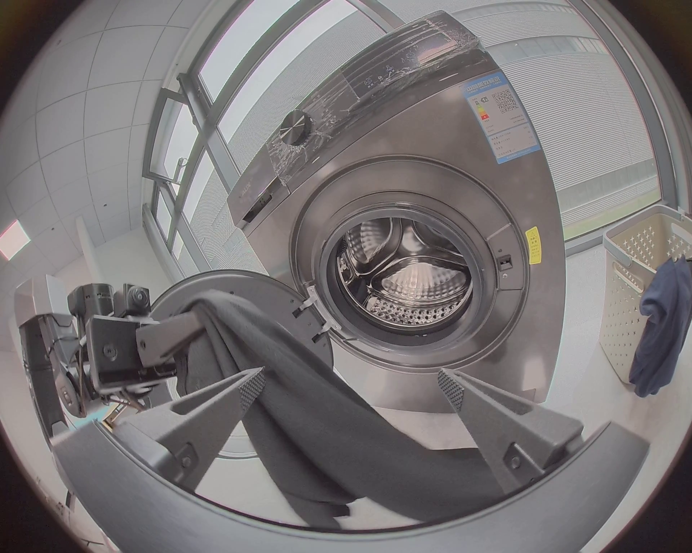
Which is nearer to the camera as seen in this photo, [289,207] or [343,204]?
[343,204]

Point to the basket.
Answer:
(642, 267)

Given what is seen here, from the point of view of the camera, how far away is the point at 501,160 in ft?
0.55

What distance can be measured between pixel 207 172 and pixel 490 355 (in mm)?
2325

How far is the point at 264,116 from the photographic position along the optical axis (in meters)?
1.02

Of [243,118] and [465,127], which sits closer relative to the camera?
[465,127]

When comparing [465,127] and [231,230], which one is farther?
[231,230]

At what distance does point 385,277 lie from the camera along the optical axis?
682mm

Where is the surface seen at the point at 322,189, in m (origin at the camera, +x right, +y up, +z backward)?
(-0.042, 0.148, -0.300)

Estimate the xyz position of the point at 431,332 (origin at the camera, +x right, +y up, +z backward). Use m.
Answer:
(0.195, -0.129, -0.400)

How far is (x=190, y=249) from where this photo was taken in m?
2.13

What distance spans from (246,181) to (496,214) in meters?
0.47

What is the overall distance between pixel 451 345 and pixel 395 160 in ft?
1.14

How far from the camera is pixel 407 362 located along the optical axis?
415 millimetres

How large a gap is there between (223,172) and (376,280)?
1.48 m

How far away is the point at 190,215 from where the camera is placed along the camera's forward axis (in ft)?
6.37

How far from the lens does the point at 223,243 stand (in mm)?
1802

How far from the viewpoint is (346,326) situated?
44.7 cm
